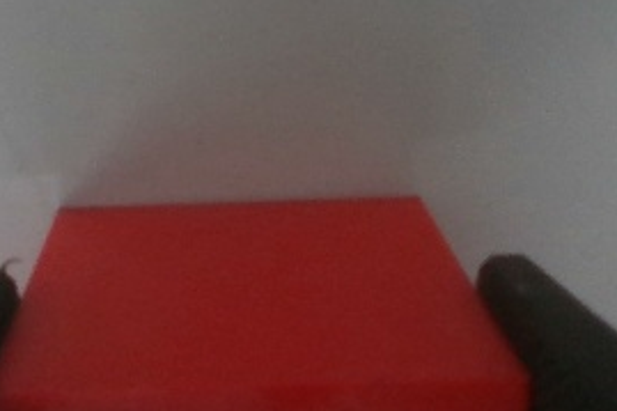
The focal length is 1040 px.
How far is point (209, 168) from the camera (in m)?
0.144
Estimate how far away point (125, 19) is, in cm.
13.9
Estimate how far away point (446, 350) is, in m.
0.102
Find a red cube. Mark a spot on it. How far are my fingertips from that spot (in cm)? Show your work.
Where the fingertips would meet: pixel (258, 333), depth ≈ 11.9 cm
Red cube: pixel (251, 343), depth ≈ 10.1 cm
Ahead = object depth − fingertip depth = 10.1 − 11.9 = -1.8 cm
Right of the fingertips ≈ -0.1 cm
Down from the fingertips ≈ -0.3 cm
Total distance = √(ahead² + right² + down²) = √((-1.8)² + (-0.1)² + (-0.3)²) = 1.8 cm
